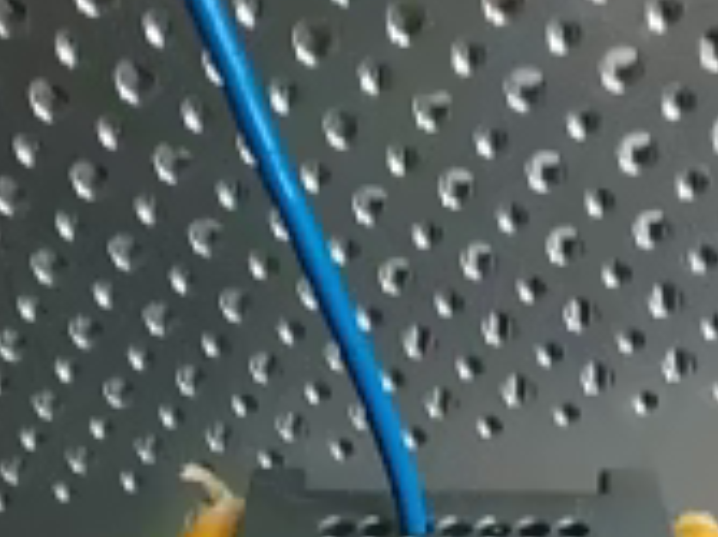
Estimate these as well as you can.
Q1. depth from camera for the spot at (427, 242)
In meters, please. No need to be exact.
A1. That's 0.30 m.

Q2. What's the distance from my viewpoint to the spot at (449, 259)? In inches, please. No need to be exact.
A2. 12 in.

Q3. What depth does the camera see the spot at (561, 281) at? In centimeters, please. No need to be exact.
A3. Approximately 30 cm.

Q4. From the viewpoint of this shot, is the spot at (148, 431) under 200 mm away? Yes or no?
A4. No.

